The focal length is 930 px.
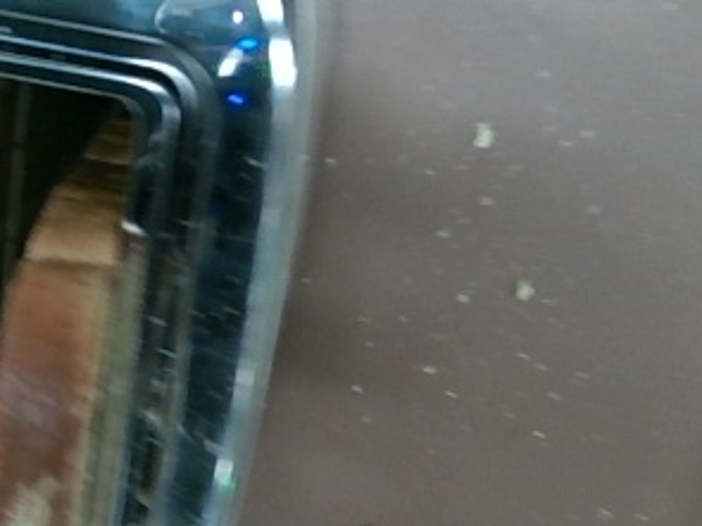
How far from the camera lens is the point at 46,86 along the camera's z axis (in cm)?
19.8

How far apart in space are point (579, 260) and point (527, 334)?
3.6 cm

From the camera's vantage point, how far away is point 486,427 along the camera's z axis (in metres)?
0.406

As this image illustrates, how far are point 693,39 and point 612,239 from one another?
7.9cm

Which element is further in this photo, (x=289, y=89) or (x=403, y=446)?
(x=403, y=446)

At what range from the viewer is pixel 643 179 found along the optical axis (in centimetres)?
37.6

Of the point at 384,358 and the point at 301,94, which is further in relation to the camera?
the point at 384,358

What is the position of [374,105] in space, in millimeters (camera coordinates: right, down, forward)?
(8, -61, 368)

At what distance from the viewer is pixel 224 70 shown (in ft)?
0.613

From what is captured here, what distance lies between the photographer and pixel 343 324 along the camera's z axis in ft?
1.288

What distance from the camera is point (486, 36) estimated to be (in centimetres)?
36.1

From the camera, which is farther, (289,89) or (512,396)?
(512,396)

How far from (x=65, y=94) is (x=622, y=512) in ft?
1.041

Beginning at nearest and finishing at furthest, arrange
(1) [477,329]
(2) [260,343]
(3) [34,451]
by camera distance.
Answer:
1. (3) [34,451]
2. (2) [260,343]
3. (1) [477,329]

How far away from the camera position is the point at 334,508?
0.417 m

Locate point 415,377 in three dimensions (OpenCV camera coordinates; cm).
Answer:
(2.6, 4.9, 39.9)

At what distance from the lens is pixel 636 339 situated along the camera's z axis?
1.293 ft

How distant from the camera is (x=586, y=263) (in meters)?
0.386

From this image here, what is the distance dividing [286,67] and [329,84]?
17.9 centimetres

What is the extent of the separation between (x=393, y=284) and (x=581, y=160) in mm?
87

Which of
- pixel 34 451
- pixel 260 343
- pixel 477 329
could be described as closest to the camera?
pixel 34 451

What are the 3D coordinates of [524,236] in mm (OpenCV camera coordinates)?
(68, -10, 382)

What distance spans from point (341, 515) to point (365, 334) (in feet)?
0.291
